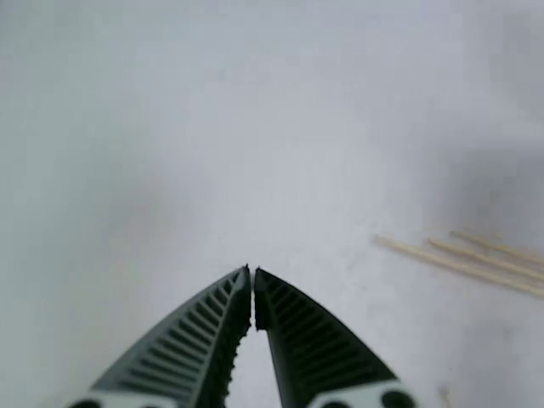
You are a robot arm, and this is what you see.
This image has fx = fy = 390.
Estimate how far from the lens the loose chopsticks seen at (459, 266) is. 258mm.
Quick check: how far is the loose chopsticks seen at (459, 266) from pixel (427, 363)? 66mm.
Guess how far pixel (195, 51) is from the lens. 317mm.
